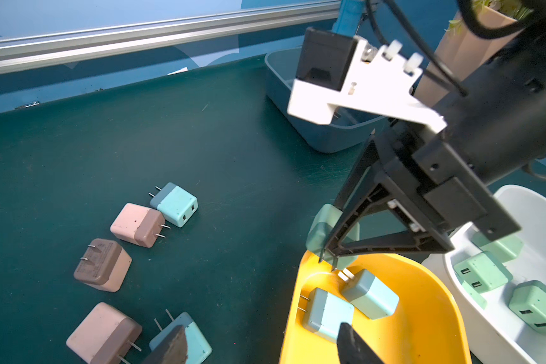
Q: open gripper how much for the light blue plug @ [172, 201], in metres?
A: 0.049
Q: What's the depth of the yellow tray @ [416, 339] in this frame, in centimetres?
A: 23.0
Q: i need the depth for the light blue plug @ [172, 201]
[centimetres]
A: 26.3
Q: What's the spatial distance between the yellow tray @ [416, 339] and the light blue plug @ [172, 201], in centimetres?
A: 31.4
